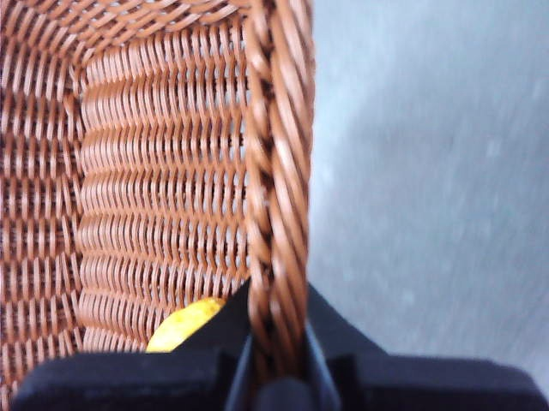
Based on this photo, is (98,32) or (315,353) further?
(98,32)

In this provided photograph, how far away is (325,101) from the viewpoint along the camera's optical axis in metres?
0.483

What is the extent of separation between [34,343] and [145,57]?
0.565ft

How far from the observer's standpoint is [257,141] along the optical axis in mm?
89

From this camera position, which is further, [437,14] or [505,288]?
[437,14]

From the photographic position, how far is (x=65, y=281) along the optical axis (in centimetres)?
23.1

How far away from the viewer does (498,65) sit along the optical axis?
43.5 cm

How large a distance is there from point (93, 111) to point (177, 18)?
8.1 cm

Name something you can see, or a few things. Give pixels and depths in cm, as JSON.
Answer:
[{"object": "yellow vegetable", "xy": [184, 325], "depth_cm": 17.2}, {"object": "basket", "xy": [279, 171], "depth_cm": 8.6}, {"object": "tabletop", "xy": [429, 171], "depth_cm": 41.1}]

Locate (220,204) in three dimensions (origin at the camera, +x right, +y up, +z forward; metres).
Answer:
(-0.029, 0.000, 0.182)

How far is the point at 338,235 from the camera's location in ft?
1.351

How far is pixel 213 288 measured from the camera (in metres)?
0.184

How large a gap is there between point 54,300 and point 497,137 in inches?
16.47

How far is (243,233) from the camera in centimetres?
17.5

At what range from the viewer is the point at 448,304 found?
0.358 m

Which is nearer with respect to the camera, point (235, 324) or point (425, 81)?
point (235, 324)

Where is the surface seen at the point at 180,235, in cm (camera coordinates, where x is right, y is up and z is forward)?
(-5.1, -1.6, 19.4)

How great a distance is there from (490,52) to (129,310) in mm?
460
